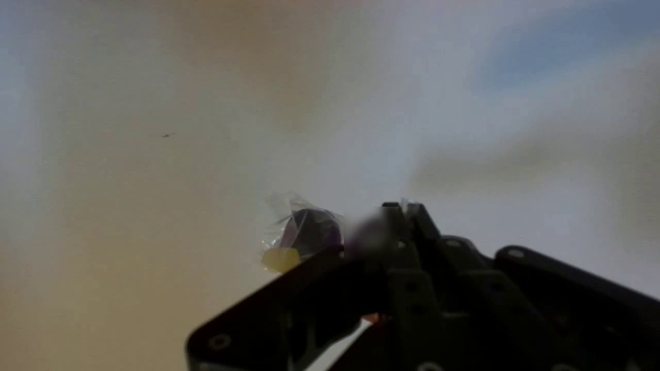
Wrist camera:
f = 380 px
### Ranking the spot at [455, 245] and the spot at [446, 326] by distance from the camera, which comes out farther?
spot at [455, 245]

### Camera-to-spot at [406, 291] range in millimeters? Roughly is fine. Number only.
95

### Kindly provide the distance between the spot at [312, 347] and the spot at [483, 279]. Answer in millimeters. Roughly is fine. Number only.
50

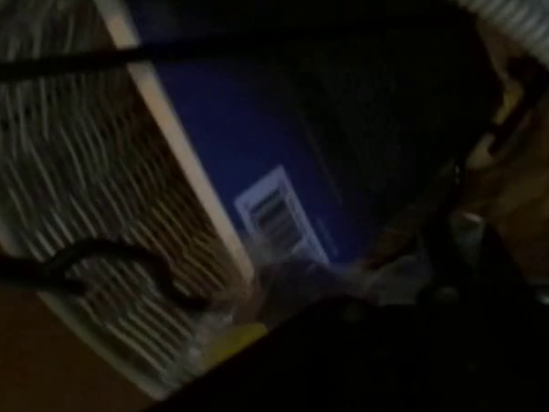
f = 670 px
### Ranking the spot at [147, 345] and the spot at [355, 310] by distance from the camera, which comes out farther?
spot at [147, 345]

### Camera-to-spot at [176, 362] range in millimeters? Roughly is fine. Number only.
361

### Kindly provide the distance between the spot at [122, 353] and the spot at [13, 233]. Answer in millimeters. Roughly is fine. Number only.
86

